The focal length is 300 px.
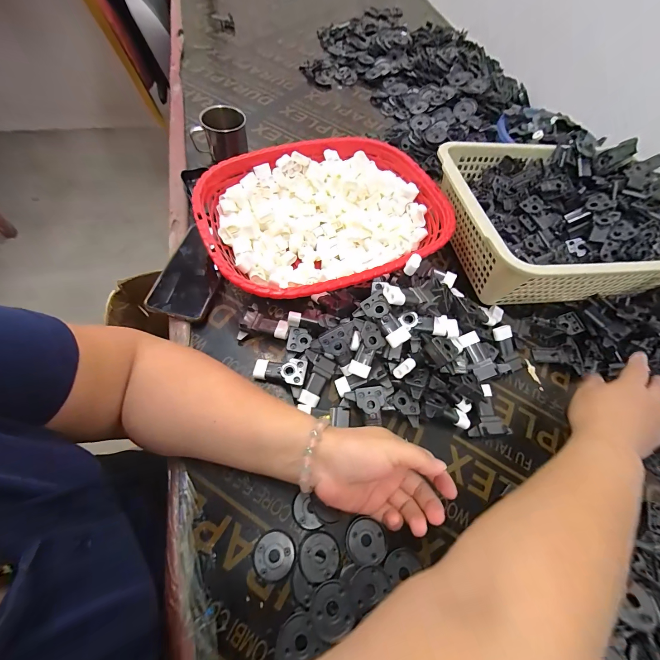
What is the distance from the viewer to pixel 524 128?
1.936 feet

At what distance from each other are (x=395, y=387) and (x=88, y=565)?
1.019 ft

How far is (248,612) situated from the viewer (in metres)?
0.279

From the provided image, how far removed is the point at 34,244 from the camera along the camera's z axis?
51.07 inches

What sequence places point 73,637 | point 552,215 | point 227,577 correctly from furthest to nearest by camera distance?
point 552,215 → point 227,577 → point 73,637

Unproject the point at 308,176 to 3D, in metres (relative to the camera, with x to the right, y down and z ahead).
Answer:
(-0.035, -0.249, 0.480)

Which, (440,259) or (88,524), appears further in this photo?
(440,259)

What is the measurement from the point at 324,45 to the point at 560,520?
114.0 cm

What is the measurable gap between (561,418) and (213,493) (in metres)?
0.451

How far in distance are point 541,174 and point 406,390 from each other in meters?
0.473

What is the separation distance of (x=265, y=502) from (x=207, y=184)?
418 millimetres

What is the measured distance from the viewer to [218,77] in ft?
2.287

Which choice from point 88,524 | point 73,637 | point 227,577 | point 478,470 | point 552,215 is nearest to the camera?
point 73,637

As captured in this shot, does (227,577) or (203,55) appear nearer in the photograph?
(227,577)

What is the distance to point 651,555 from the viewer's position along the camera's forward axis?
321 mm

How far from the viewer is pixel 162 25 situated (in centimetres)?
93.0

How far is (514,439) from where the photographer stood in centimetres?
38.1

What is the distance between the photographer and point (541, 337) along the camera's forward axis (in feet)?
1.505

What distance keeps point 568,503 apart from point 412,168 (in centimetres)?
47.6

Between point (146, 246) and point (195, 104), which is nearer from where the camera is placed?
point (195, 104)

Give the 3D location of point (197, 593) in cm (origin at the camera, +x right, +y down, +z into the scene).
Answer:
(-12.6, 24.9, 27.9)

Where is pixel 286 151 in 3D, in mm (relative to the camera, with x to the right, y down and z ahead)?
(-68, -280, 464)

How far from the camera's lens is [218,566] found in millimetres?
291
